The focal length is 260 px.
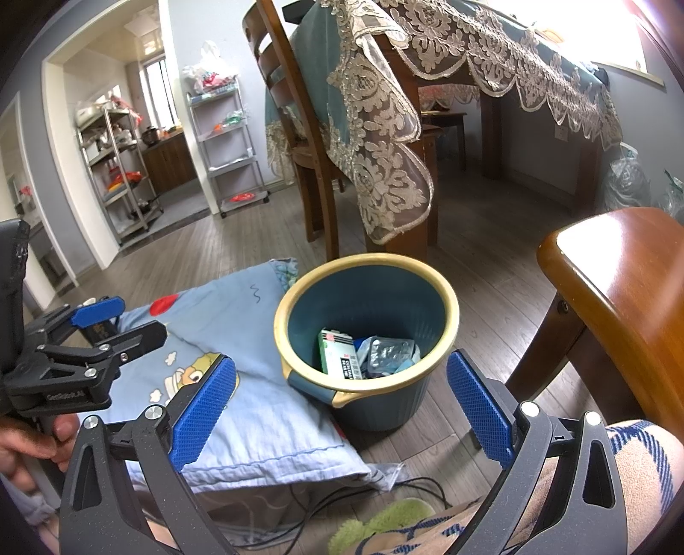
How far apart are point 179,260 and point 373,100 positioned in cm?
132.8

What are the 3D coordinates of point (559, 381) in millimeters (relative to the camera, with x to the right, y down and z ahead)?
(509, 234, 428)

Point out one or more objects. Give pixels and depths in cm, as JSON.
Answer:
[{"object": "foil blister pack", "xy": [391, 351], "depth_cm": 49.0}, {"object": "green-and-white box", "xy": [337, 354], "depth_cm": 45.5}]

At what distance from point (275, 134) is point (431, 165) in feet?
2.01

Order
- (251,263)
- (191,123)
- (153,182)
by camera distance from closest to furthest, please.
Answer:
(251,263) < (191,123) < (153,182)

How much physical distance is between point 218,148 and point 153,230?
1037 millimetres

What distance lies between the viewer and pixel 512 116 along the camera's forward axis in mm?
1072

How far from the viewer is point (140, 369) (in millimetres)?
366

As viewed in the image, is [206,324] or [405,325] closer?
[206,324]

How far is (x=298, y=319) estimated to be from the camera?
0.42m

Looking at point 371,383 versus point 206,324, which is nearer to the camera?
point 371,383

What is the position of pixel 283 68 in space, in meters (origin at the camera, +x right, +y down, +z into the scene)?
(-0.143, -0.512, 0.465)

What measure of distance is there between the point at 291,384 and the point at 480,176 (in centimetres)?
167.0

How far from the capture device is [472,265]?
0.80 meters

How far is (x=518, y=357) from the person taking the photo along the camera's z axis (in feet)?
1.69

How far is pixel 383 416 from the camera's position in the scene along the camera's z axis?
1.236ft

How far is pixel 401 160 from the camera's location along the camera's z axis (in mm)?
345

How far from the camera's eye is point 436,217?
0.86 meters
